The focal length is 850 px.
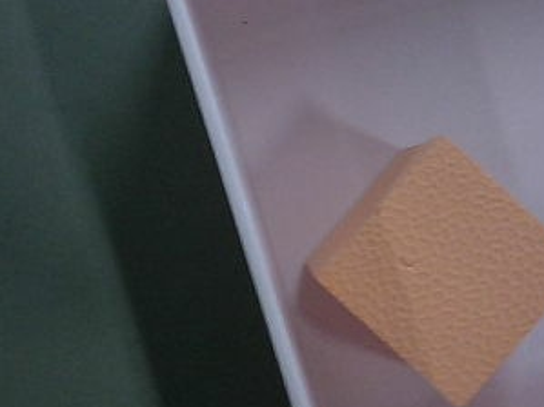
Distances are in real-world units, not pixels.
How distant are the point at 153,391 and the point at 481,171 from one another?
0.485 ft

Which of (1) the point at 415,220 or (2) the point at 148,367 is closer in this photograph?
(1) the point at 415,220

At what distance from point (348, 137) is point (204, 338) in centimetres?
9.3

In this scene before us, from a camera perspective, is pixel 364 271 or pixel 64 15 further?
pixel 64 15

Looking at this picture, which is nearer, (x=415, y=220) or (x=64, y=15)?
(x=415, y=220)

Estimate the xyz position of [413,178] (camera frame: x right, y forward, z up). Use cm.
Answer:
(4.5, 26.6, 0.8)

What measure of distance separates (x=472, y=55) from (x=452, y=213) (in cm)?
8.1

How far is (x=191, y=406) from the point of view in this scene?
321mm

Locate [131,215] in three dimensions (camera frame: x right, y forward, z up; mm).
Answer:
(-53, 320, -4)

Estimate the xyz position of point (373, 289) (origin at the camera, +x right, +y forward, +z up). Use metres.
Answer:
(0.032, 0.264, -0.027)

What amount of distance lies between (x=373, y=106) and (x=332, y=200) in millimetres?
39

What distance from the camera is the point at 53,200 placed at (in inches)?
12.59

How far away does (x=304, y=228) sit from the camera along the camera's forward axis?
316 mm

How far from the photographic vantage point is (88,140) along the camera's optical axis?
320mm

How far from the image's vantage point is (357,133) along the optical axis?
0.316 meters

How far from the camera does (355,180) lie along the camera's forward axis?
1.036 ft

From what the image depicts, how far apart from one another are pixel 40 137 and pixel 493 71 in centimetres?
17.3

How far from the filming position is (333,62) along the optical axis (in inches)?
12.46

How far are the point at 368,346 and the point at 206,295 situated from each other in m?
0.063

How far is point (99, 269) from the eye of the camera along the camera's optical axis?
32.1cm

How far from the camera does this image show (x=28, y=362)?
1.052 ft
